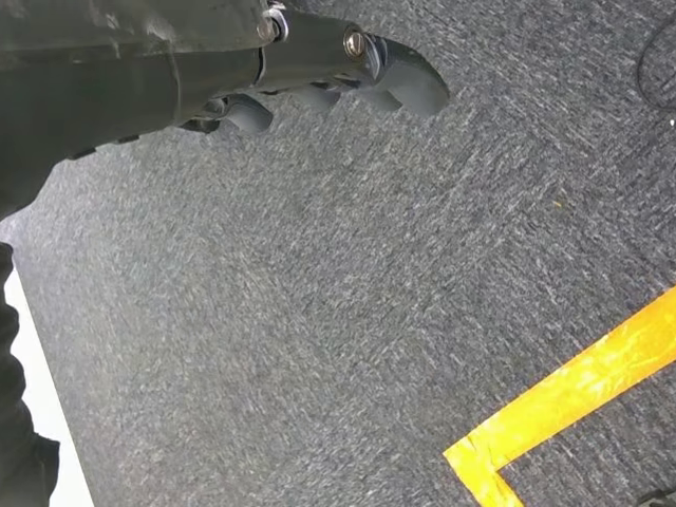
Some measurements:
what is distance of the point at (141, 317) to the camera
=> It's roughly 1173 millimetres from the lens.
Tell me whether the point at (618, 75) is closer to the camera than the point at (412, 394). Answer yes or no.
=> Yes.
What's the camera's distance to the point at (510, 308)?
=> It's 583 millimetres away.
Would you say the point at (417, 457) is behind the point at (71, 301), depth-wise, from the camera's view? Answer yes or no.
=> No.
